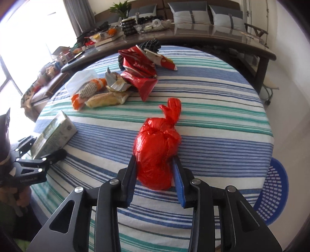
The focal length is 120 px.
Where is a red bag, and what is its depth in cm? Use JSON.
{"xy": [157, 151], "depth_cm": 10.8}
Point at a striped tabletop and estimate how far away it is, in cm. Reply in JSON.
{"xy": [223, 120], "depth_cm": 15.8}
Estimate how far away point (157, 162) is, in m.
0.106
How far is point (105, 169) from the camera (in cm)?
14.4
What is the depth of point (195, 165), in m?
0.130
